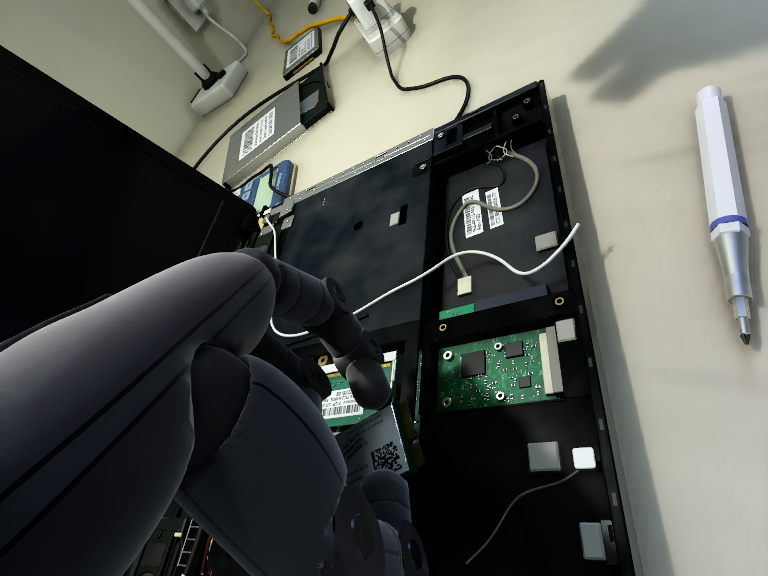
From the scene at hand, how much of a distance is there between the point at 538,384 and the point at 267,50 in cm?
86.1

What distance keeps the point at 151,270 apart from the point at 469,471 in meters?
0.261

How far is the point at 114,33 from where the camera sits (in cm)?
73.4

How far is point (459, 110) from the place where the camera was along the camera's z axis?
353mm

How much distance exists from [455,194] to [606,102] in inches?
4.05

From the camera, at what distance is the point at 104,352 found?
67 mm

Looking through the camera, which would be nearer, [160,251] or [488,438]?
[488,438]

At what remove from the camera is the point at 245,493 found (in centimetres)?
8.0

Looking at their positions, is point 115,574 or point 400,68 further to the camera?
point 400,68

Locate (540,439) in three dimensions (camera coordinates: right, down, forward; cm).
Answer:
(5.9, 5.7, 16.9)

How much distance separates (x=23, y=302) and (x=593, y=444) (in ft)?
1.005

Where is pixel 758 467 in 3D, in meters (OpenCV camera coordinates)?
(0.119, 0.057, 0.142)

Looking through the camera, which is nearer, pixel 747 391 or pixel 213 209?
pixel 747 391

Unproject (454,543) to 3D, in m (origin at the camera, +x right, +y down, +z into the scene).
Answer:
(0.026, 0.095, 0.166)

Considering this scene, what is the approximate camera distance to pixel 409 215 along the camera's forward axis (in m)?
0.280

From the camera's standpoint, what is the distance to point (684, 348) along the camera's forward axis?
17.2cm

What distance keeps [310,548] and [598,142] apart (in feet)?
0.831

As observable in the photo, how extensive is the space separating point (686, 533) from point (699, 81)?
0.730ft

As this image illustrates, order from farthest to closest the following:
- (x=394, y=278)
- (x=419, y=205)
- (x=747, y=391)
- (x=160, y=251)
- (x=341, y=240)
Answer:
1. (x=160, y=251)
2. (x=341, y=240)
3. (x=419, y=205)
4. (x=394, y=278)
5. (x=747, y=391)

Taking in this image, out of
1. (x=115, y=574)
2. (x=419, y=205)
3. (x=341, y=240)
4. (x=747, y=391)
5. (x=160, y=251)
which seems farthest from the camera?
(x=160, y=251)

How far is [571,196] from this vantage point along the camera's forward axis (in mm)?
243

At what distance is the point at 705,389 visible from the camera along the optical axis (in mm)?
161

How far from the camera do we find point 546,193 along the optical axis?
24.9 cm
